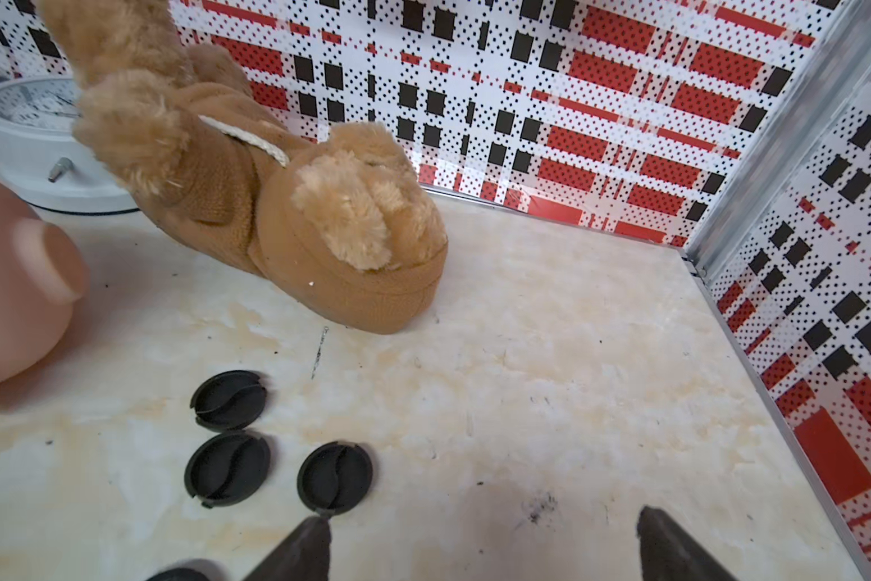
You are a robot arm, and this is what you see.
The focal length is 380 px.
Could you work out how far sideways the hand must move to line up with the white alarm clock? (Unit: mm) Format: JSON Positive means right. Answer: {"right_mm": -304}
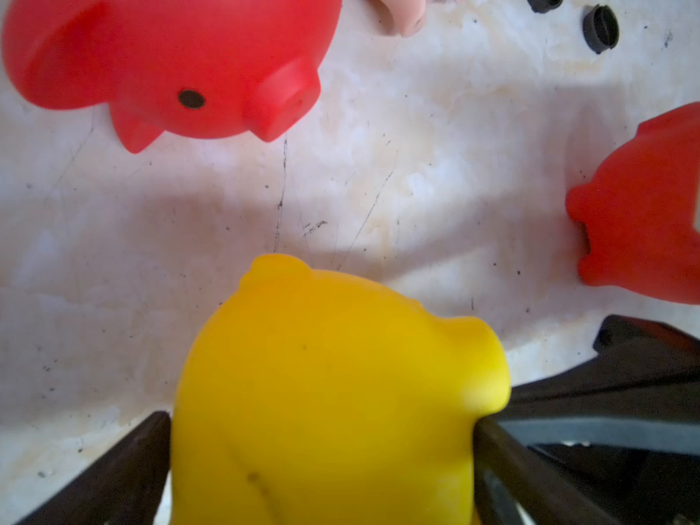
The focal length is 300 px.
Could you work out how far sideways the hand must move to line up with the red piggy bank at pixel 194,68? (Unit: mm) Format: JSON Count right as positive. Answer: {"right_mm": -33}
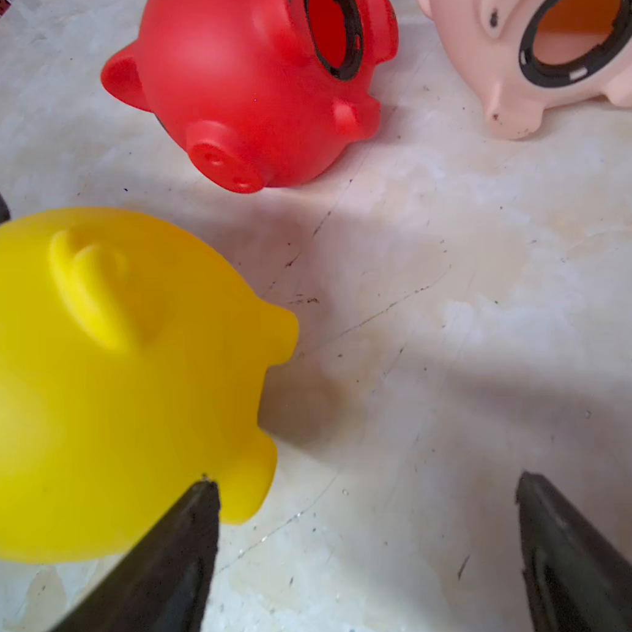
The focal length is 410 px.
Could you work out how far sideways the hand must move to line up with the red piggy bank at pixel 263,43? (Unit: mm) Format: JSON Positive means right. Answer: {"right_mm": -40}
